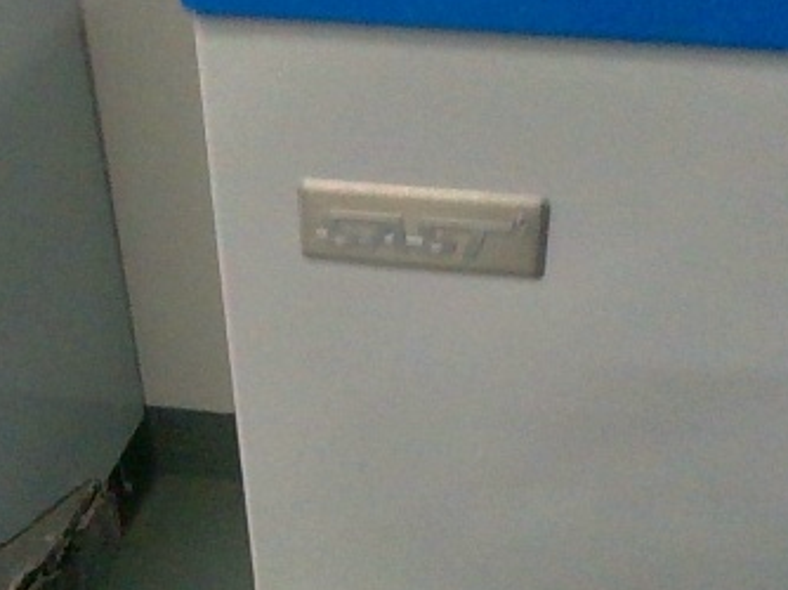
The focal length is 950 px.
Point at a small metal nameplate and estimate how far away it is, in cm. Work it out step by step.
Pixel: (423, 227)
Endpoints: (300, 218), (545, 239)
Span in the image = √((545 − 300)² + (239 − 218)²) = 246 px
Physical span ≈ 7.3 cm
Depth = focal length × physical span ÷ span in the image = 950 × 7.3 ÷ 246 = 28.2 cm
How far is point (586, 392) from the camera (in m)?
0.296
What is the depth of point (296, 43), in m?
0.258
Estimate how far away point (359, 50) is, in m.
0.256
